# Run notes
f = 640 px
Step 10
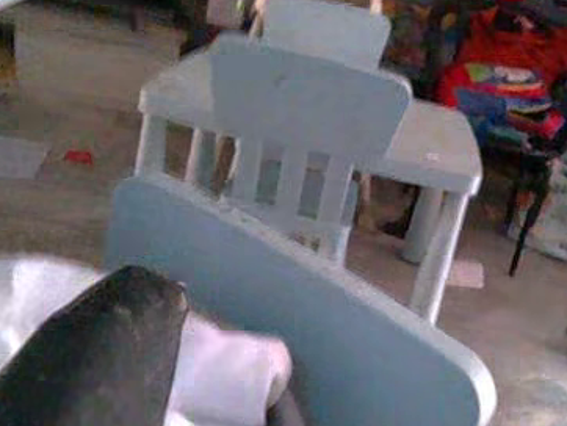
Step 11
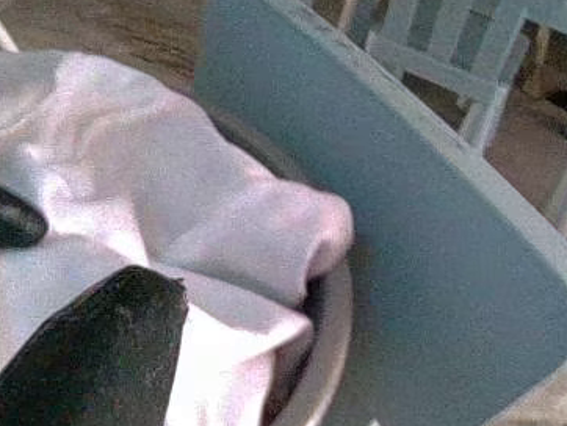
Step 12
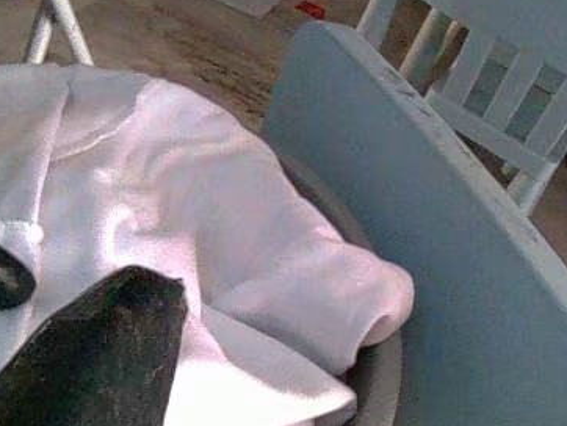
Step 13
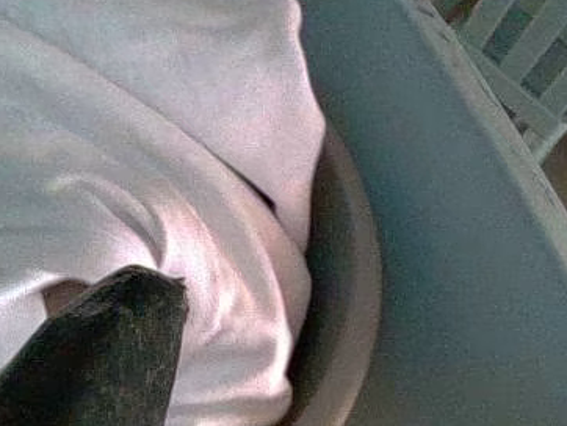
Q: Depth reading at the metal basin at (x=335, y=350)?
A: Somewhere near 26.2cm.
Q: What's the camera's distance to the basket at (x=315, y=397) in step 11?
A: Looks like 28.1cm.
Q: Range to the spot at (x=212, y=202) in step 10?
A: The camera is 51.9cm from the spot at (x=212, y=202) in step 10.
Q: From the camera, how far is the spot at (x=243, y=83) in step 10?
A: Roughly 115.3cm.
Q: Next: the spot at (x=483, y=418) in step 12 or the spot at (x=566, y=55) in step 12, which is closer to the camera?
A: Pretty sure it's the spot at (x=483, y=418) in step 12.
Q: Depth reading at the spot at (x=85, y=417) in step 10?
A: Around 6.6cm.
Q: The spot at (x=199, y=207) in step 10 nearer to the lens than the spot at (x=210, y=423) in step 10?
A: Nope.
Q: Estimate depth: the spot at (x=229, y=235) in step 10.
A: That's 49.1cm.
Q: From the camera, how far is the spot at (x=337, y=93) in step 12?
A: Looks like 43.4cm.
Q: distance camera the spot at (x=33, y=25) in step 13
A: Close to 22.3cm.
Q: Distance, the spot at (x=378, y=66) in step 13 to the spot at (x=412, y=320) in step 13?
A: Straight line: 13.9cm.
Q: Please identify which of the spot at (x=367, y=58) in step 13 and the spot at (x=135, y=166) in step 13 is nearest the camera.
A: The spot at (x=135, y=166) in step 13 is nearer the lens.
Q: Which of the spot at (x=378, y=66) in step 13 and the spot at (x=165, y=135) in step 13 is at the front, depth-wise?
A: The spot at (x=165, y=135) in step 13 is closer.
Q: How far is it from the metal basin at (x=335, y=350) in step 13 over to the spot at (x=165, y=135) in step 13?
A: Estimated: 11.0cm.
